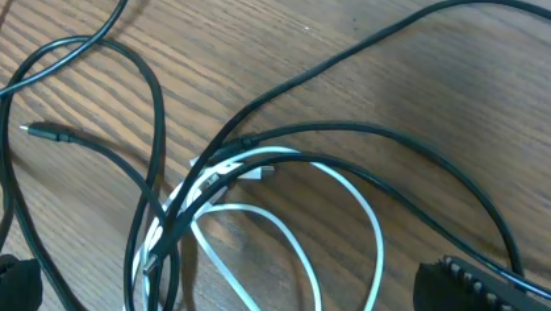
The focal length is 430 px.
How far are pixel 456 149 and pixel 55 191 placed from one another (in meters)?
0.225

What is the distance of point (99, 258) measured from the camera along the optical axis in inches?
8.79

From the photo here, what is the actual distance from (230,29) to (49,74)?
0.119 metres

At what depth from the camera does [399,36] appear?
26.4 cm

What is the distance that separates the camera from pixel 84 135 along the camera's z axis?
244 millimetres

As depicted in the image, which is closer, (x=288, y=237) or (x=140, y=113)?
(x=288, y=237)

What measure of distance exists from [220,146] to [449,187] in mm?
124

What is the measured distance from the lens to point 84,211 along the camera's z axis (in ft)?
0.756

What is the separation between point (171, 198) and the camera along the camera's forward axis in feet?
0.754

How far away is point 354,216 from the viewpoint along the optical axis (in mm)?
231

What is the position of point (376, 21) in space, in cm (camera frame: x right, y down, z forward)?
(6.2, -8.3, 26.7)

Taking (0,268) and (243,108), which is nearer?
(0,268)

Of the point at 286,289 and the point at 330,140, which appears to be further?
the point at 330,140

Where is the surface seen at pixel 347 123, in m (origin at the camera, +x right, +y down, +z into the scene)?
(0.040, -0.018, 0.246)

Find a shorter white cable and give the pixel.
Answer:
(380, 244)

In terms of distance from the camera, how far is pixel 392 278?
223 mm

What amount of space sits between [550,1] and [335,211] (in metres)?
0.187

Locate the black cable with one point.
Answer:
(70,50)

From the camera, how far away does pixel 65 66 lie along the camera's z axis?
0.257 metres
